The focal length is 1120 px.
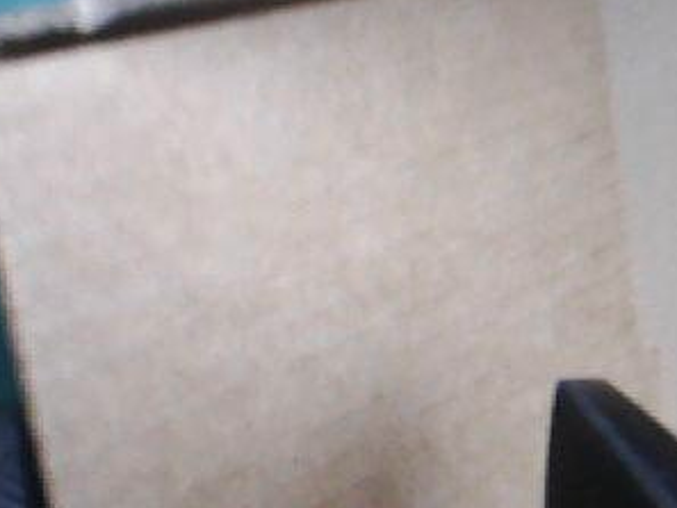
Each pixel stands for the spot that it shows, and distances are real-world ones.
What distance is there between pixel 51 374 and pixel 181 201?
22 millimetres

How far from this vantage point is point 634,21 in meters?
0.219

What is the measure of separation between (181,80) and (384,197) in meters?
0.030

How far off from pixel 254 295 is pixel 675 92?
13.0cm

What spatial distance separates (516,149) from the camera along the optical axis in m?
0.148

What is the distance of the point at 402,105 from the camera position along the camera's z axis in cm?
13.5

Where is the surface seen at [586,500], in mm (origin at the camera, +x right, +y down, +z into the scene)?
(23, 23, 109)

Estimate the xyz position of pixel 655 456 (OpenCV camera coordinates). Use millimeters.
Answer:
(27, 17, 100)

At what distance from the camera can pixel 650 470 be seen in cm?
9.8

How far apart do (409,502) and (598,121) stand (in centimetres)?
5.9

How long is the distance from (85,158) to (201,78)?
0.052 ft

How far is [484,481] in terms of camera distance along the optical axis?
146mm

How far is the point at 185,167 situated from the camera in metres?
0.117

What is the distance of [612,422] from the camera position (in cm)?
10.7

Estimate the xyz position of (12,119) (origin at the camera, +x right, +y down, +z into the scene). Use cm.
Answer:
(-3.1, -1.3, 10.6)

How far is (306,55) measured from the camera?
0.126 m

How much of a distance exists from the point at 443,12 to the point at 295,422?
0.053 metres

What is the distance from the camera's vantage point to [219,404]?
0.398ft
